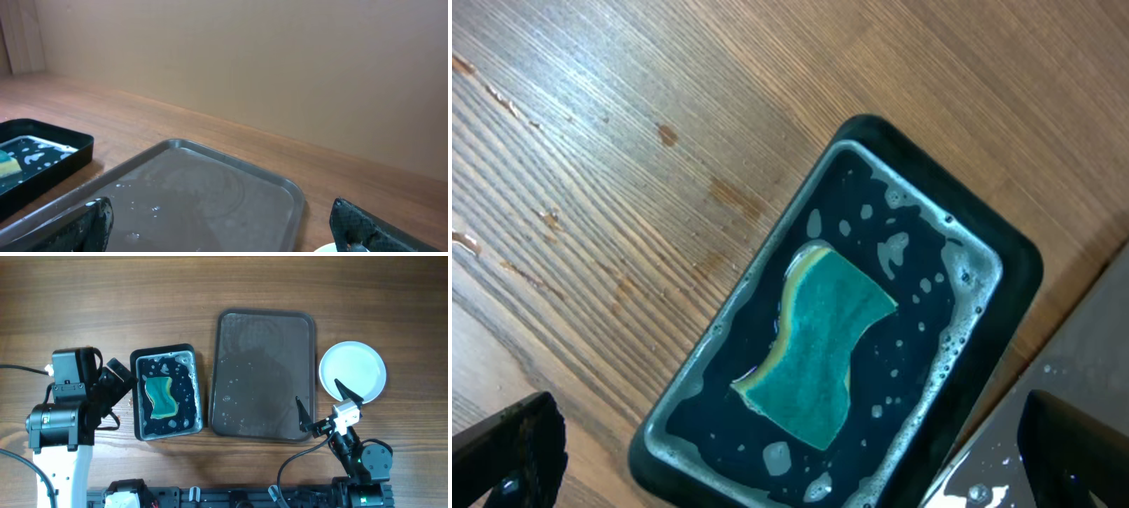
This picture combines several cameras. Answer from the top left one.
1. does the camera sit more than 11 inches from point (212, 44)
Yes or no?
yes
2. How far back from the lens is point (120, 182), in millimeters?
370 millimeters
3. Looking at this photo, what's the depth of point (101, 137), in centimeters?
49.2 centimeters
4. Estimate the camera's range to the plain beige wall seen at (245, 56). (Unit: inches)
23.5 inches
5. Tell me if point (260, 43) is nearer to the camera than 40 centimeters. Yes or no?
no
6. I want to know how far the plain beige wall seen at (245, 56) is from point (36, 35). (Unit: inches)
32.0 inches
